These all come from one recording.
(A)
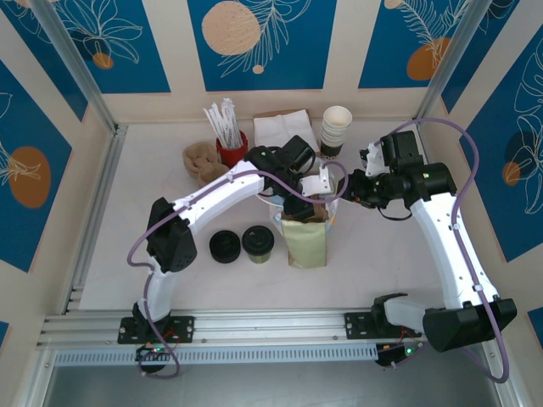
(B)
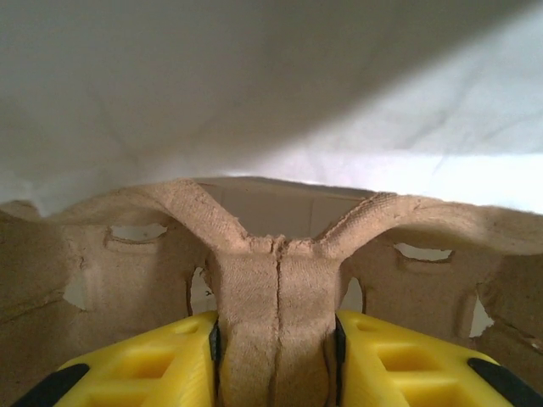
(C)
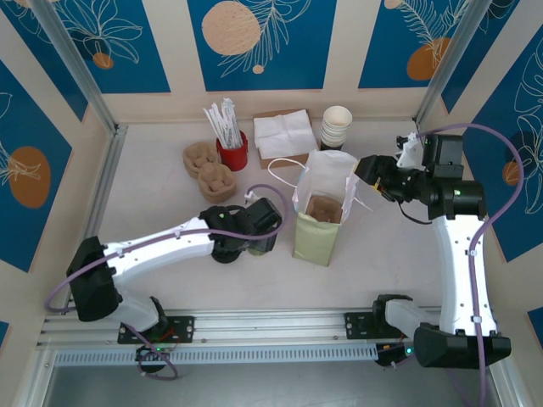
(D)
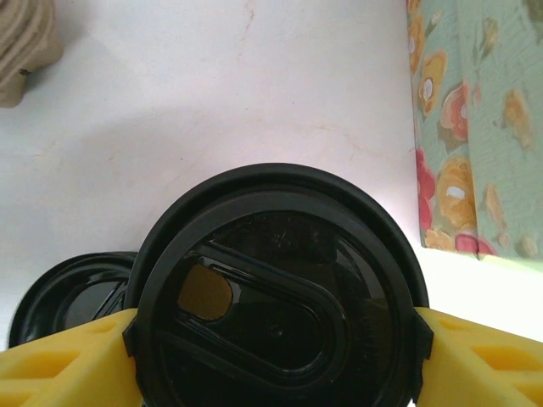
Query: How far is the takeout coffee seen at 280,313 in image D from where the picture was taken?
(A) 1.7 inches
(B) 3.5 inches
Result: (B) 3.5 inches
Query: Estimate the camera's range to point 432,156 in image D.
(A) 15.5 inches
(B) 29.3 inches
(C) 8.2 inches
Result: (C) 8.2 inches
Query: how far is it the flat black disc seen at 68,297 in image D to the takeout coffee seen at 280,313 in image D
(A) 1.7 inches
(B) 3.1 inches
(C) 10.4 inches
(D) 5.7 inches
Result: (D) 5.7 inches
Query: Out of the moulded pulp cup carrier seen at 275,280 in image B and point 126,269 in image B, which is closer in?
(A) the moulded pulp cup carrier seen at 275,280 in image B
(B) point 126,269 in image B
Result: (A) the moulded pulp cup carrier seen at 275,280 in image B
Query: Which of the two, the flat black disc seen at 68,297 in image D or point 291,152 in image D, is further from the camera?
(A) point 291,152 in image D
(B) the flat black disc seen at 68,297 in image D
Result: (A) point 291,152 in image D
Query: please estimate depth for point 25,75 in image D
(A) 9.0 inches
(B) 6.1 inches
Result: (A) 9.0 inches
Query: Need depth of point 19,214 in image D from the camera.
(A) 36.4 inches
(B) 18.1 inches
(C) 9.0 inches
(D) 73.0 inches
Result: (C) 9.0 inches
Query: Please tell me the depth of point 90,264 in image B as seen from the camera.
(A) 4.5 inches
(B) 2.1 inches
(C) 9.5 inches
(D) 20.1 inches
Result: (A) 4.5 inches
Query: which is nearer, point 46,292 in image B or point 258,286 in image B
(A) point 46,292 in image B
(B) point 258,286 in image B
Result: (B) point 258,286 in image B
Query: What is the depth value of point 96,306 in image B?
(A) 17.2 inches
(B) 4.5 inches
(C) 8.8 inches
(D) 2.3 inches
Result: (B) 4.5 inches
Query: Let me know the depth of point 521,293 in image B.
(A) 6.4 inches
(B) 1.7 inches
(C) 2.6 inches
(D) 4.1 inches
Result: (D) 4.1 inches
